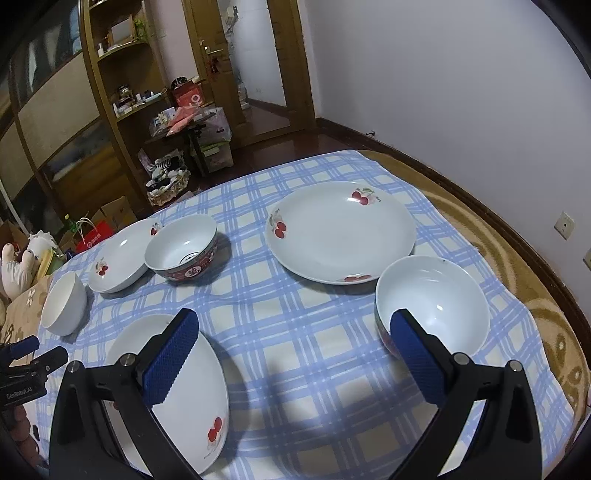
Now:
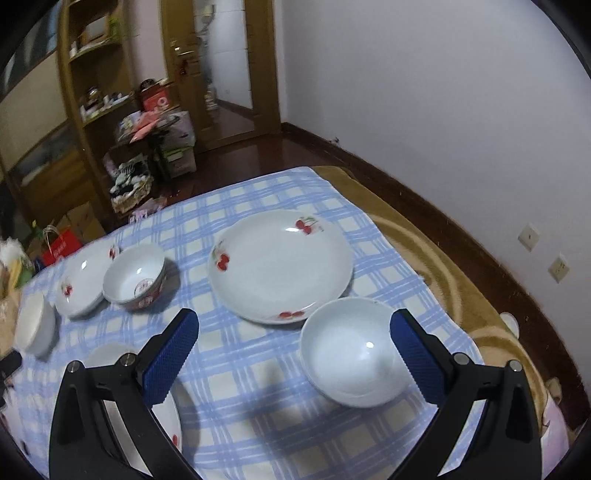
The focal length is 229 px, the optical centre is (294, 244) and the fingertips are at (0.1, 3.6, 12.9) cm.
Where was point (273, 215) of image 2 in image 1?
[328, 186]
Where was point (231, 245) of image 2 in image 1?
[287, 214]
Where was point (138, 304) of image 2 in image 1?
[185, 274]
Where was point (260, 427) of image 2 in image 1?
[323, 404]
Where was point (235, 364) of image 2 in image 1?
[297, 333]
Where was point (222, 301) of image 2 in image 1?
[283, 266]
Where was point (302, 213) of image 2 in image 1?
[358, 185]
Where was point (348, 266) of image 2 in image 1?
[411, 233]
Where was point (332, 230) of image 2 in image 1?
[390, 201]
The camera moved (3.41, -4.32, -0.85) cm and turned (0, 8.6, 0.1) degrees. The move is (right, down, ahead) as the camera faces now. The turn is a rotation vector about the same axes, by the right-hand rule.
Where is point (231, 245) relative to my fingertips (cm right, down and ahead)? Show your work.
In image 1: (287, 214)
Lens distortion: small
Without the rotation = (287, 214) rotated by (0, -8.6, -0.1) degrees = (252, 214)
Shift in y = 214 − 245 = -31 px
Pixels from centre = 214 − 244 = -30 px
Depth = (focal length × move down − pixels from centre × move ahead) ÷ shift = (229 × (-4.32) − (-30) × (-0.85)) ÷ (-31) = (-989.28 − 25.5) ÷ (-31) = -1014.78 ÷ (-31) = 32.7 cm
Right of the camera ≈ -9.3 cm
Down from the camera ≈ 0.1 cm
Offset = (right, down, depth) − fingertips = (-9.3, 0.1, 32.7) − (0.1, 3.6, 12.9) = (-9.4, -3.5, 19.8) cm
Would closing now pinch that exact spot? no
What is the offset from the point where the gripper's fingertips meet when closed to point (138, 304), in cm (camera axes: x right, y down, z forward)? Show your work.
In image 1: (185, 274)
Lens distortion: too large to triangulate
Estimated depth ≈ 23.7 cm
Right of the camera ≈ -20.2 cm
Down from the camera ≈ 7.8 cm
Offset = (right, down, depth) − fingertips = (-20.2, 7.8, 23.7) − (0.1, 3.6, 12.9) = (-20.3, 4.2, 10.8) cm
Would closing now pinch that exact spot? no
